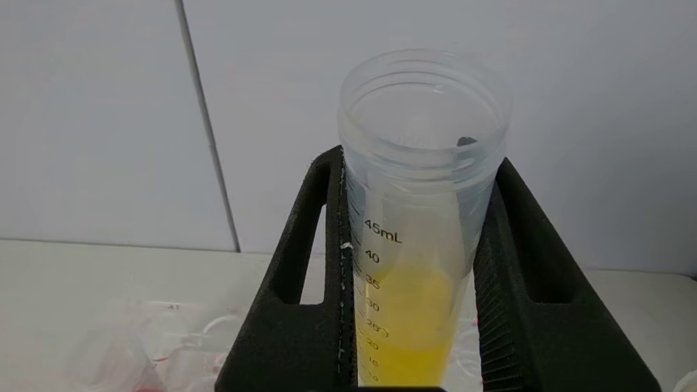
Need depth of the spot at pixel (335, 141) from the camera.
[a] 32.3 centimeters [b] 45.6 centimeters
[a]
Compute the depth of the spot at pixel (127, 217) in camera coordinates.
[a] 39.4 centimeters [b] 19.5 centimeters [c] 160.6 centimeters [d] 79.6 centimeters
[a]
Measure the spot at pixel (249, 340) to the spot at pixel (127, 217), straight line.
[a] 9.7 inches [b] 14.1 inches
[b]
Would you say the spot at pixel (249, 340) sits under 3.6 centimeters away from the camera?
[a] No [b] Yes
[a]
